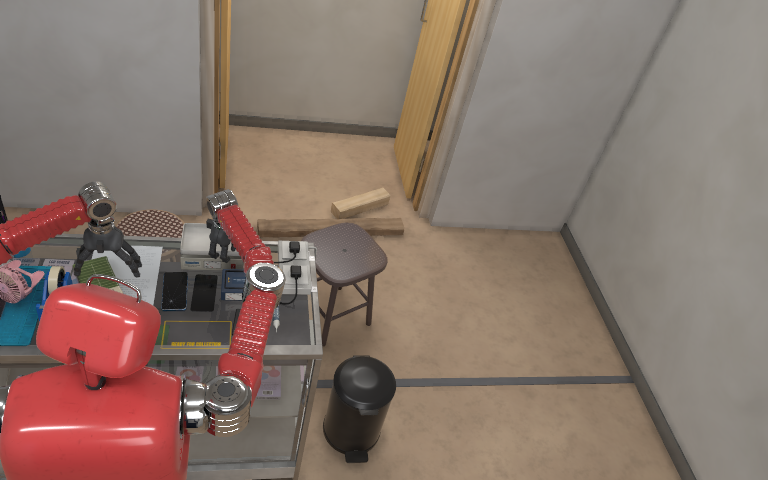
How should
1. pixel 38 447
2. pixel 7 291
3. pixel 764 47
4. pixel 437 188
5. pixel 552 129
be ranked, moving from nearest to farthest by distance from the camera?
pixel 38 447, pixel 7 291, pixel 764 47, pixel 552 129, pixel 437 188

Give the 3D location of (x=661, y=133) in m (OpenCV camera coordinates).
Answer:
(1.359, -0.521, 3.053)

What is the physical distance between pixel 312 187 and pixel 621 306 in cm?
190.0

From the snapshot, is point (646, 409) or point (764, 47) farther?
point (646, 409)

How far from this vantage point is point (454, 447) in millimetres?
2717

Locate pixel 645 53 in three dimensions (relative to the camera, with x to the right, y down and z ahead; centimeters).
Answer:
(131.2, -93.6, 312.8)

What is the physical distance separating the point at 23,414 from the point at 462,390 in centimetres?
212.3

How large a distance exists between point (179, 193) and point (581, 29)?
2204mm

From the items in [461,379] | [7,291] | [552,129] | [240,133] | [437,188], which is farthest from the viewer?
[240,133]

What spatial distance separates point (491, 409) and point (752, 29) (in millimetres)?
1953

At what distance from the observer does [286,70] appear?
392.7 centimetres

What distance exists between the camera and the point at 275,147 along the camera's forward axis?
404.9 centimetres

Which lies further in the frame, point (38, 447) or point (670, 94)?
point (670, 94)

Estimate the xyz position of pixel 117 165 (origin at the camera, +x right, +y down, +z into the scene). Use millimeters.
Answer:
(-1350, -377, 3159)

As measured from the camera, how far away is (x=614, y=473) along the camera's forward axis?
9.091 ft

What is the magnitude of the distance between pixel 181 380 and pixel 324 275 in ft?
4.719

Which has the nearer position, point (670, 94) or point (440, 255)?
point (670, 94)

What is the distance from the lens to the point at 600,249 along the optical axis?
138.93 inches

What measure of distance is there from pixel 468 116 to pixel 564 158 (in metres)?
0.677

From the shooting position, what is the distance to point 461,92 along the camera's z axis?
322.0 cm

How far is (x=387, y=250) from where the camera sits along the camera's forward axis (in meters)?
3.541

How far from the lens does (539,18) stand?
291.5 cm

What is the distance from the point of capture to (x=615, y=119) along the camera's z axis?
3.393 metres
